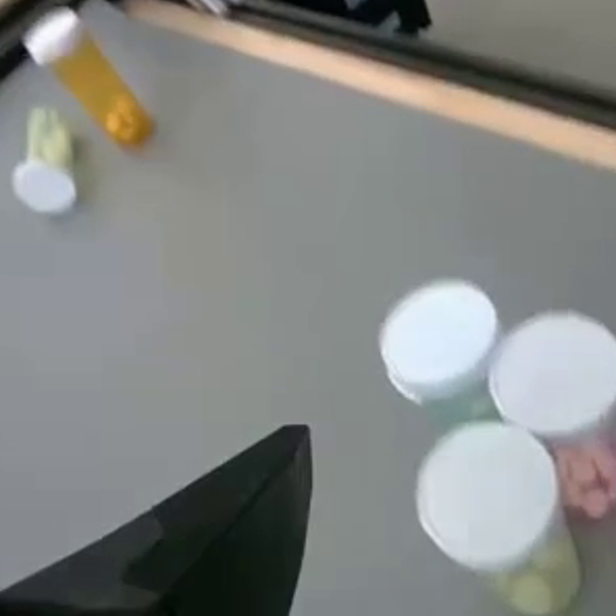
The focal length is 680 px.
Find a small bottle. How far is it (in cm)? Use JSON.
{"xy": [488, 485], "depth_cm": 12.2}
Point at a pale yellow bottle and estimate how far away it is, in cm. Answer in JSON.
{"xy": [57, 40], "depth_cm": 29.4}
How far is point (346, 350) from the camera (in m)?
0.226
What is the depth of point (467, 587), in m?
0.173
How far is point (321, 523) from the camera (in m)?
0.195
